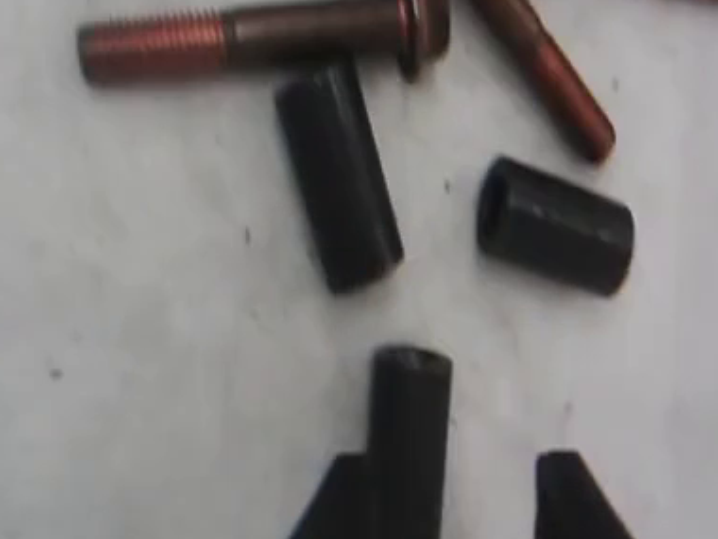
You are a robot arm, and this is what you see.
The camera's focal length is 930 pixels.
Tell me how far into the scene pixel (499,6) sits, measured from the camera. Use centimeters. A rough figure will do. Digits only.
18
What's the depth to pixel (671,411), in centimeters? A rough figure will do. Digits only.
21
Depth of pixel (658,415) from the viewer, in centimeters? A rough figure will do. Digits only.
20
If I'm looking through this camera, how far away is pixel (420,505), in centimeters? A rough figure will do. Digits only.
18
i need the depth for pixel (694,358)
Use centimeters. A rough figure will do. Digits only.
21
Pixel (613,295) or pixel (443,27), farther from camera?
pixel (613,295)
